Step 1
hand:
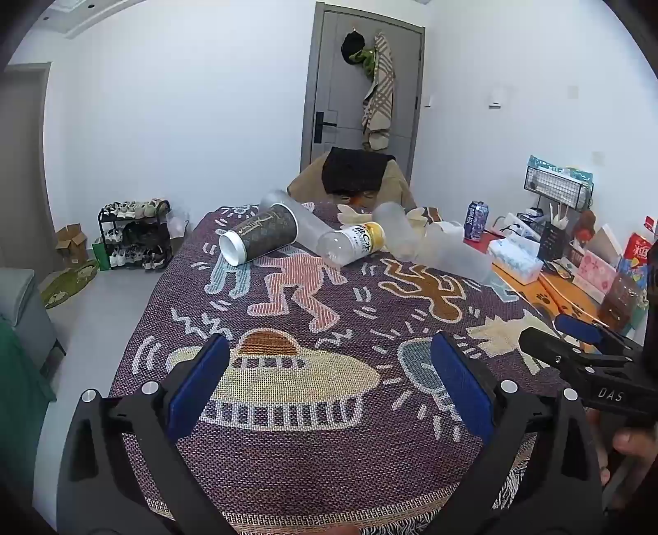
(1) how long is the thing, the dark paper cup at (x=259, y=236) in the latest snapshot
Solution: 6.0 inches.
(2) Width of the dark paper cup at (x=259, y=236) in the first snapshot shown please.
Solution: 2.8 inches.
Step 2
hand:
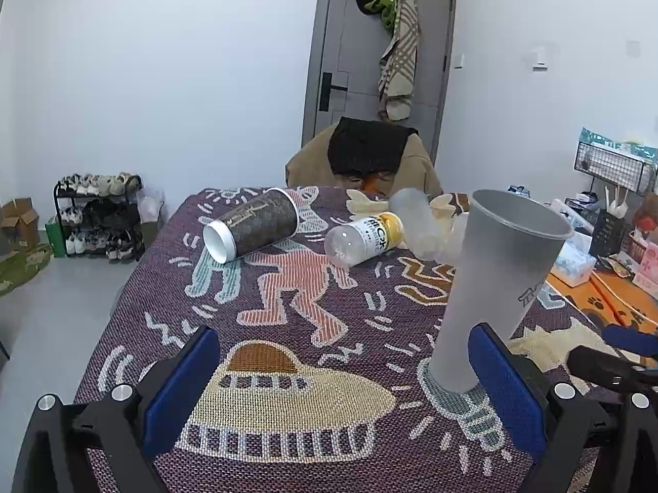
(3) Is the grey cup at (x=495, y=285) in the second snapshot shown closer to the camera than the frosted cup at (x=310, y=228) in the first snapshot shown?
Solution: Yes.
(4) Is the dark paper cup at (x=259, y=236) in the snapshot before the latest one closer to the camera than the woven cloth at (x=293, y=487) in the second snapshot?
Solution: No.
